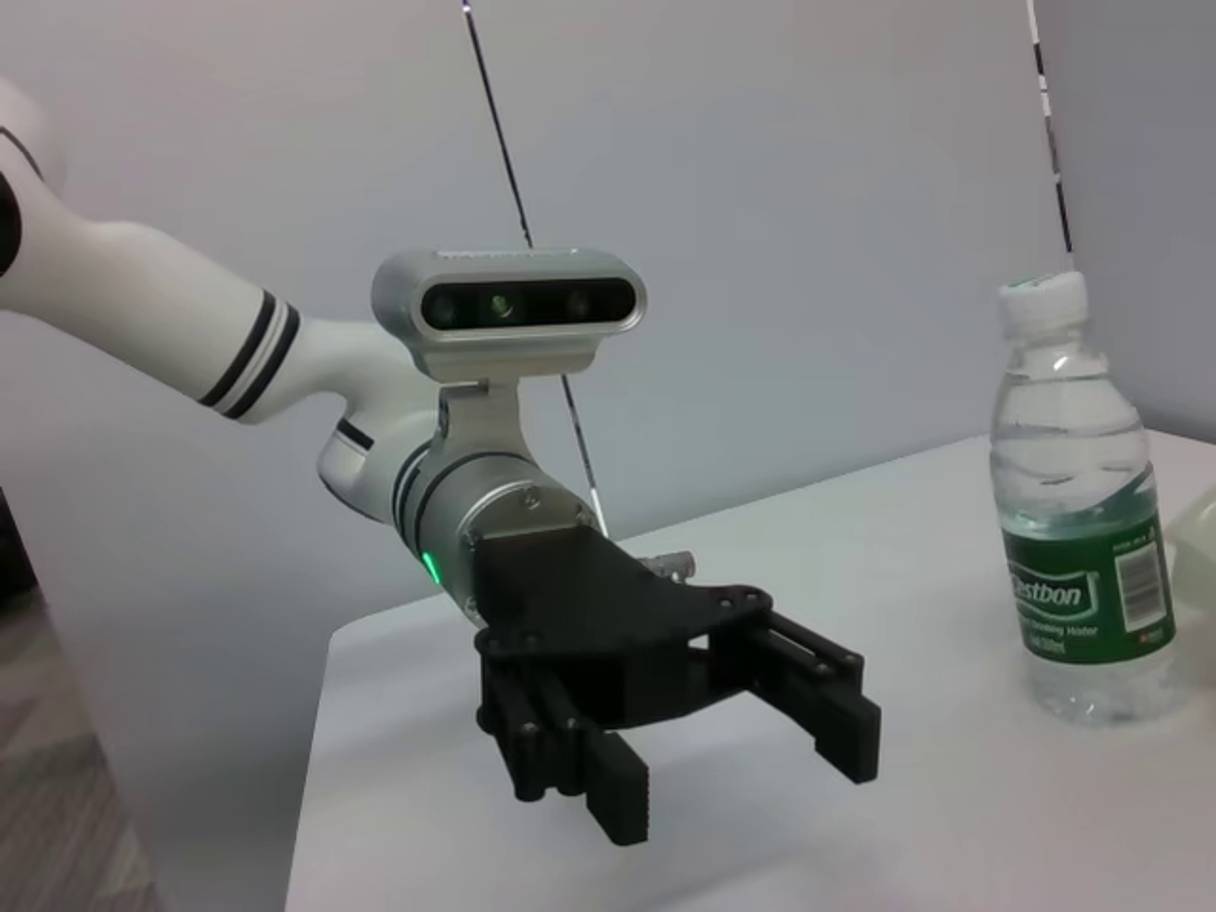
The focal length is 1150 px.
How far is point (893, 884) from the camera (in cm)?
40.2
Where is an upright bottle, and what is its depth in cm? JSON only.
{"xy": [1082, 523], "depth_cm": 44.2}
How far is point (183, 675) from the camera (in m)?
0.854
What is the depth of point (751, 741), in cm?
52.5
